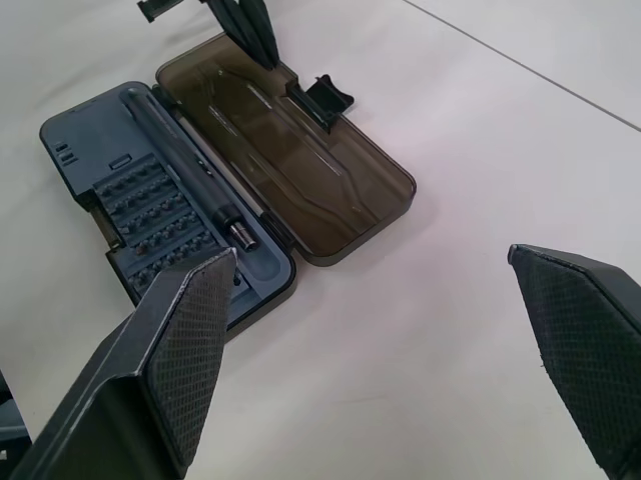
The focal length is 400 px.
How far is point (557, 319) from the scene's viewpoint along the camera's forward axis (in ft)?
0.267

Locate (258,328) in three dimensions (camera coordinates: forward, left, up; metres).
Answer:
(0.209, 0.030, -0.047)

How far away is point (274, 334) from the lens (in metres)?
0.207

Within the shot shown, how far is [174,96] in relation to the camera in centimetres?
28.8

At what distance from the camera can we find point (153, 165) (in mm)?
246

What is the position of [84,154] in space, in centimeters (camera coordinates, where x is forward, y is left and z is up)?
(25.4, 15.0, 5.5)

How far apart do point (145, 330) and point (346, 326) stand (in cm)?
15.5

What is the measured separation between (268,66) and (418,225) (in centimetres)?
14.7

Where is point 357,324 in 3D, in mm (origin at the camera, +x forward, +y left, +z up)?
(208, -22, -45)

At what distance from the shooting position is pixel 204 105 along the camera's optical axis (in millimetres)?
281

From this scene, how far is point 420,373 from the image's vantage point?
0.190 m

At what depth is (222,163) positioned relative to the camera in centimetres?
25.6

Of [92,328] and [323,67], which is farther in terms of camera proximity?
[323,67]

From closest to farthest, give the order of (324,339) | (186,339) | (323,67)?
(186,339) < (324,339) < (323,67)

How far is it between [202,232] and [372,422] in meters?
0.134

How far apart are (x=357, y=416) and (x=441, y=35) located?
309mm

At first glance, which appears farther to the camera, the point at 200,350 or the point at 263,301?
the point at 263,301

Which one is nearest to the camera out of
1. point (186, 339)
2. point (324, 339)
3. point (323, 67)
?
point (186, 339)

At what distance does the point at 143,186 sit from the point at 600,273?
0.778ft

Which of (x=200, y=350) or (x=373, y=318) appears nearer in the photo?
(x=200, y=350)

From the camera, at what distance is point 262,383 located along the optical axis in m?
0.193

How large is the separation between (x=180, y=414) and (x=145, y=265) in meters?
0.166

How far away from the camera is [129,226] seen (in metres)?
0.229
